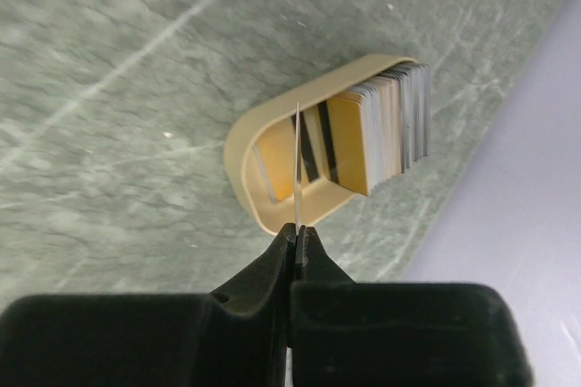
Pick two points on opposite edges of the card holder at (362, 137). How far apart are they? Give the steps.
Physical size: about 10.1 cm
Edge pixels: (308, 83), (360, 193)
Size in pixels = sqrt((360 - 308)^2 + (193 - 83)^2) = 122 px
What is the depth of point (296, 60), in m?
0.278
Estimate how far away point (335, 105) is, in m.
0.275
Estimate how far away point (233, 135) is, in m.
0.262
